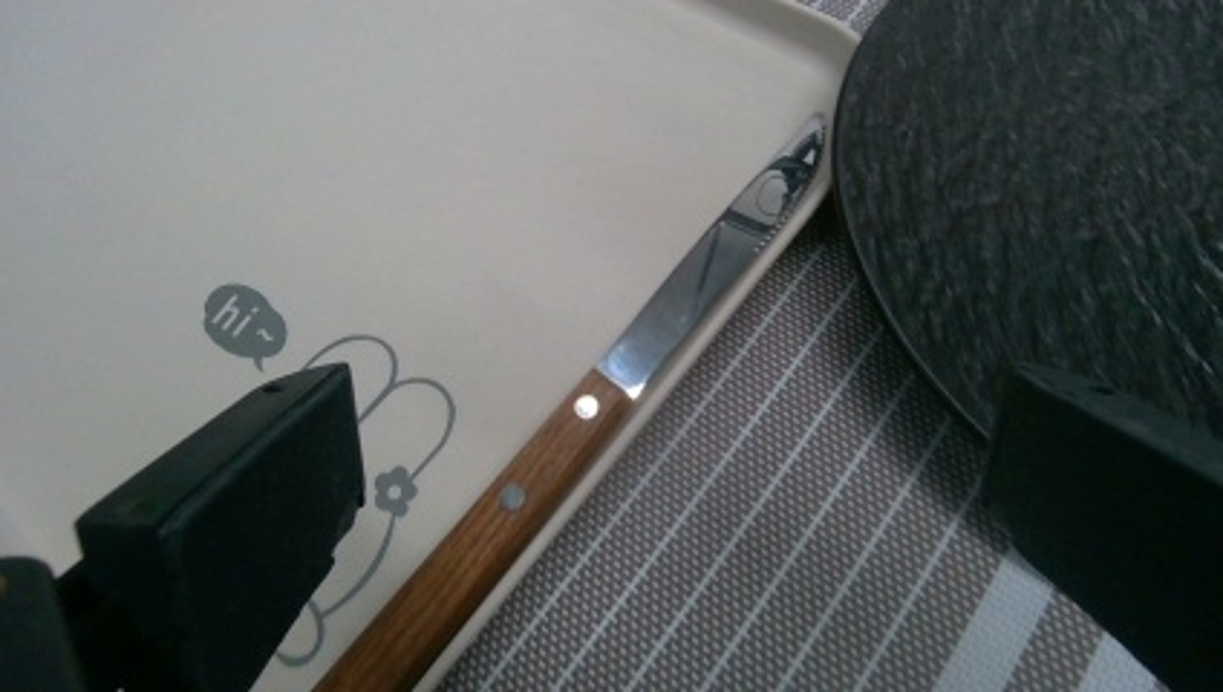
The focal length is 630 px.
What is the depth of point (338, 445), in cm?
8.5
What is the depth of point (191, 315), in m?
0.18
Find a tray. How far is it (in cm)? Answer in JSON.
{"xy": [402, 188], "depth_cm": 19.5}
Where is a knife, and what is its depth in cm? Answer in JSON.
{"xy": [411, 632], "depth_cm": 13.6}
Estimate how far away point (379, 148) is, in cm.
20.2
